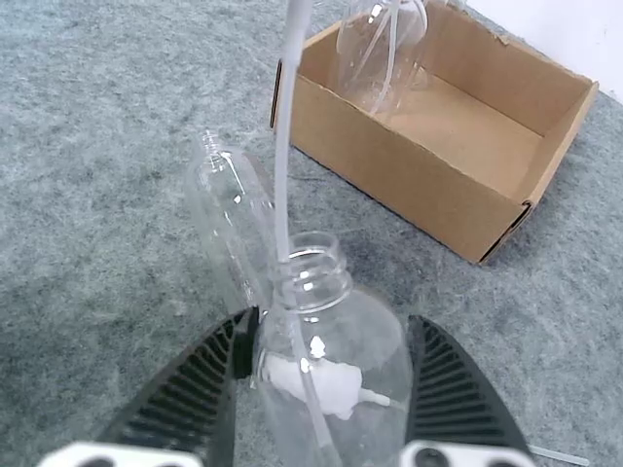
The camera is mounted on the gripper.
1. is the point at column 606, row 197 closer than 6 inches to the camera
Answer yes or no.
No
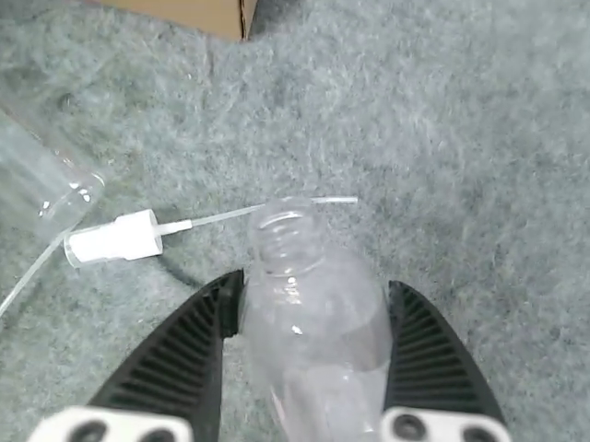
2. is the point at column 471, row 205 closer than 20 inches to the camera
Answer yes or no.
Yes
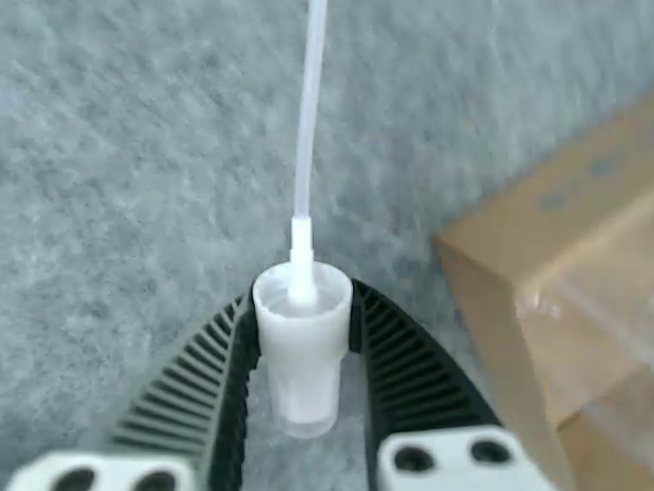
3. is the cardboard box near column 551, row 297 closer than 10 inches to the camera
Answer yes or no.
Yes
